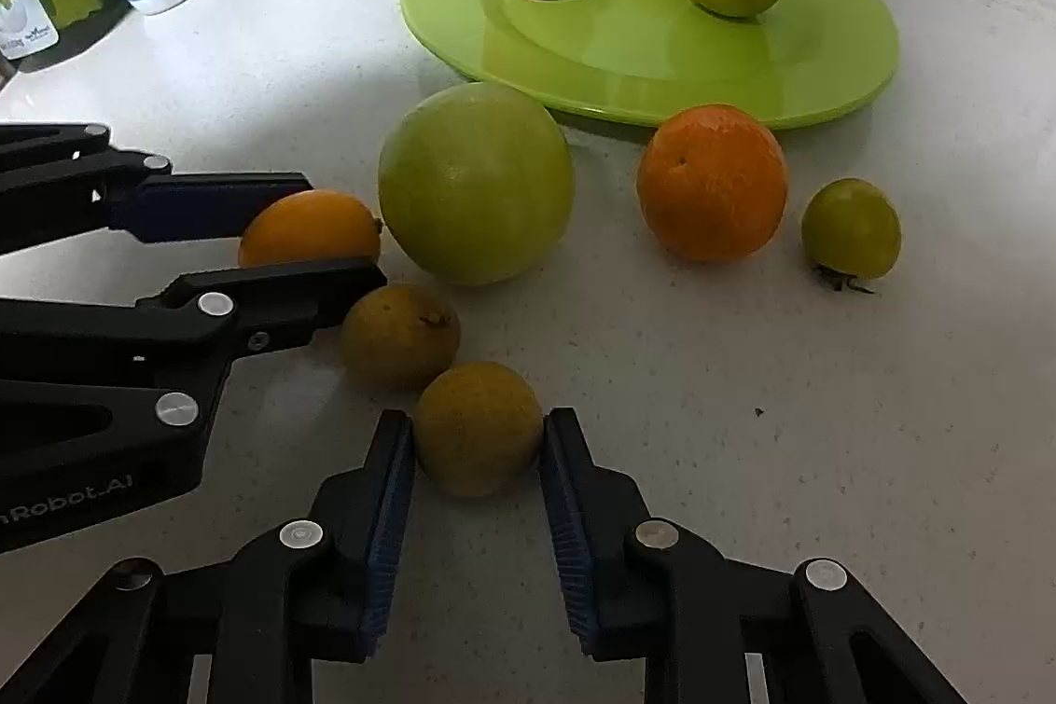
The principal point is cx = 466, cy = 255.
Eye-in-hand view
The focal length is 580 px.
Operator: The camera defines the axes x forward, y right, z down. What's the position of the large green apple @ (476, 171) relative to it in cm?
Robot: (12.7, 0.0, -2.2)
